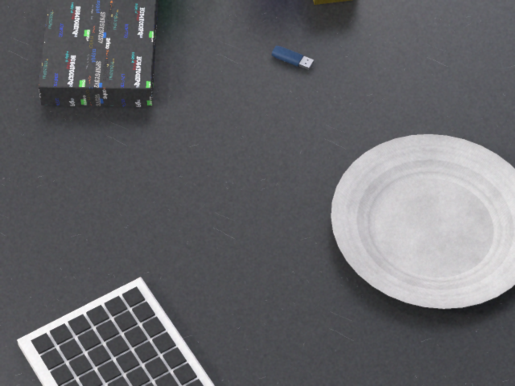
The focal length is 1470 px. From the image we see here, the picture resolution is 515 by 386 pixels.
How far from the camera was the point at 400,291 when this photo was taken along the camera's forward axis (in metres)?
1.383

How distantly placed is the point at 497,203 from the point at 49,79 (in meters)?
0.470

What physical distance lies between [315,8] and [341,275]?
34.3cm

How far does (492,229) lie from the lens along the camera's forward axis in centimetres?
144.0

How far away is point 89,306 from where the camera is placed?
1370mm

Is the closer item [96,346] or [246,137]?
[96,346]

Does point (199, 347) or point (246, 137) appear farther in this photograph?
point (246, 137)

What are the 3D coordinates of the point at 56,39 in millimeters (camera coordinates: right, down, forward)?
(-209, -161, 1536)

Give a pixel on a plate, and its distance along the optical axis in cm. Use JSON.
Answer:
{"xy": [429, 220], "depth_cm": 144.5}

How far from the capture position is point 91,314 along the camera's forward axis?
1.363 m

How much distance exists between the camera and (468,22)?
1.600m

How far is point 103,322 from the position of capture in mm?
1361

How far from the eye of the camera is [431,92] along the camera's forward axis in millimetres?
1543

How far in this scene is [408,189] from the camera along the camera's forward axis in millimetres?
1466

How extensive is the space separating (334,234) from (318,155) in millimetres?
111

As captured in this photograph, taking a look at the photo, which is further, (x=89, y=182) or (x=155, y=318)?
(x=89, y=182)

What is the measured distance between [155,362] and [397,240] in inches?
10.63

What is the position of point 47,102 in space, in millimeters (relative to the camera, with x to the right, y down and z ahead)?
(-217, -93, 1519)
